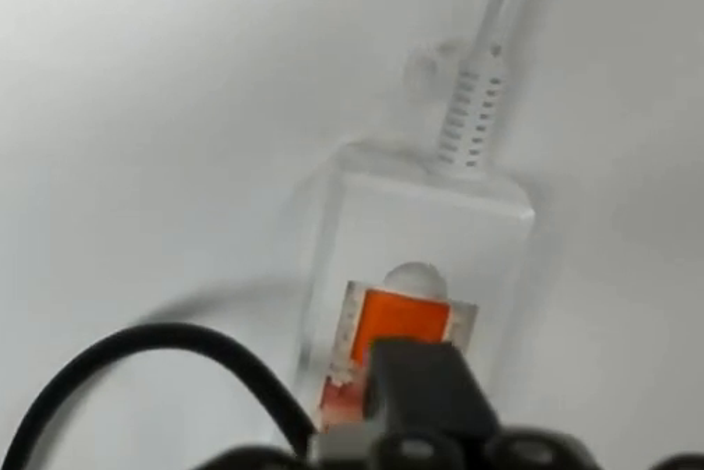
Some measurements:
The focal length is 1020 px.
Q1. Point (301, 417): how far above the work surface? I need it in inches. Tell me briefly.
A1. Point (301, 417) is 1.2 in above the work surface.

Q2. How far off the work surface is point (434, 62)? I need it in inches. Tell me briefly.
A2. Relative to the work surface, the height of point (434, 62) is 0.0 in.

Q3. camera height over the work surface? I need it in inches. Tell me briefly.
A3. The camera is 11.1 in above the work surface.

